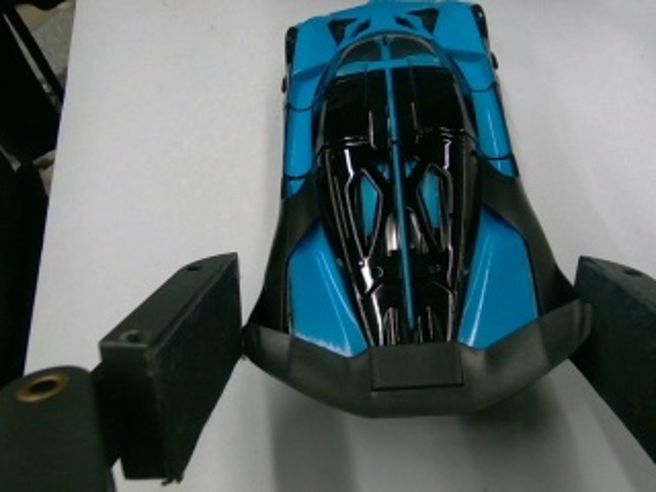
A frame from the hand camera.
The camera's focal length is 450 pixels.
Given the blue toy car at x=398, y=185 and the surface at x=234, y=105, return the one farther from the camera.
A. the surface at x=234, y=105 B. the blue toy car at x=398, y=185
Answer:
A. the surface at x=234, y=105
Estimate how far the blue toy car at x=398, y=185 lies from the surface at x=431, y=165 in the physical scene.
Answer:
0.009 m
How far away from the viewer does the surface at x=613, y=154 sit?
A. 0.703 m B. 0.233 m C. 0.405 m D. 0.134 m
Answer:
D. 0.134 m
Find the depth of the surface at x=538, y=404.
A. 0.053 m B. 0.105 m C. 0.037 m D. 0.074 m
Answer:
B. 0.105 m
